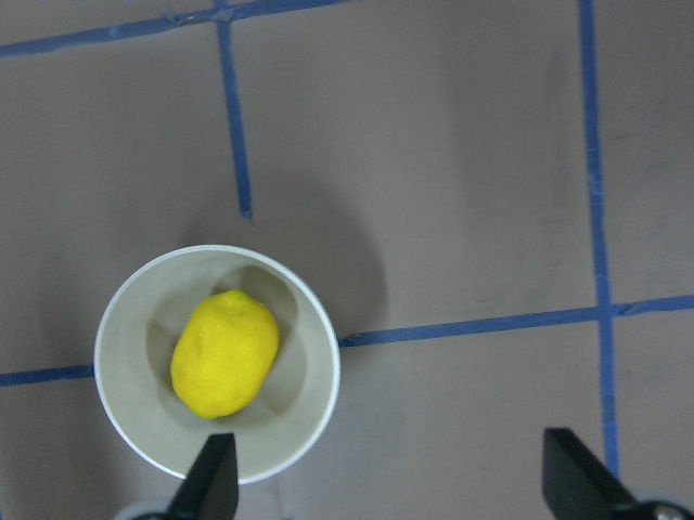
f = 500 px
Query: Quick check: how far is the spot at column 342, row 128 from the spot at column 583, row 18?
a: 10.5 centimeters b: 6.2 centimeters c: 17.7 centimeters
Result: c: 17.7 centimeters
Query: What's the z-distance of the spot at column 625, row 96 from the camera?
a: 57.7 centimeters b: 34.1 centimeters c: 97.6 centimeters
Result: b: 34.1 centimeters
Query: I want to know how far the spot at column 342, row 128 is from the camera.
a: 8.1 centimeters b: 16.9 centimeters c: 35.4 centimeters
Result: c: 35.4 centimeters
